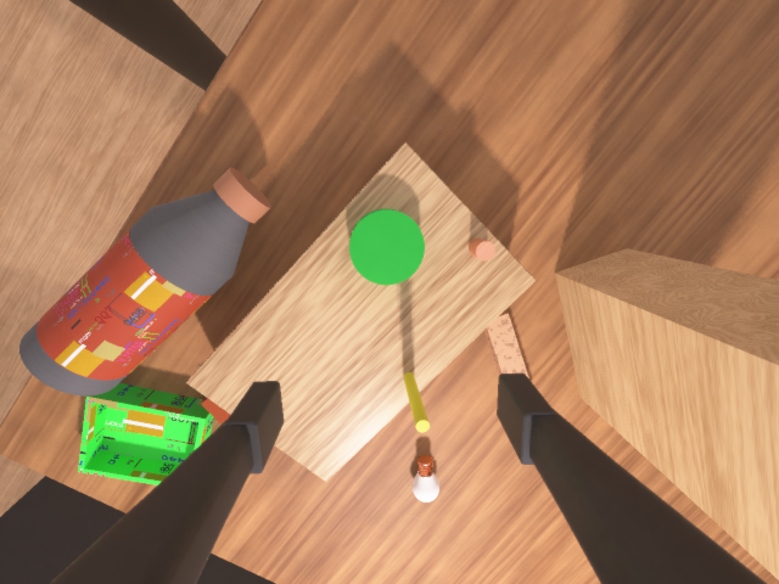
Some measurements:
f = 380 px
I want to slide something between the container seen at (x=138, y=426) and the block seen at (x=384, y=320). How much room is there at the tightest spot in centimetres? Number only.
3.1
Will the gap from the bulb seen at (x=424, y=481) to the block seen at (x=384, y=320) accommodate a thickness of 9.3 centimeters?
Nope.
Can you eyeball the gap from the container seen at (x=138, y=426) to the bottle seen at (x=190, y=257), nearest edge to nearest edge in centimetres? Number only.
1.5
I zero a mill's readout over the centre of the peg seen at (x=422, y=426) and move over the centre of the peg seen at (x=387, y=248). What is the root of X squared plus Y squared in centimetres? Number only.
8.4
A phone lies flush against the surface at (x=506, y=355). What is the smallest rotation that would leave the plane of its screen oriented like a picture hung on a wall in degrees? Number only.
90
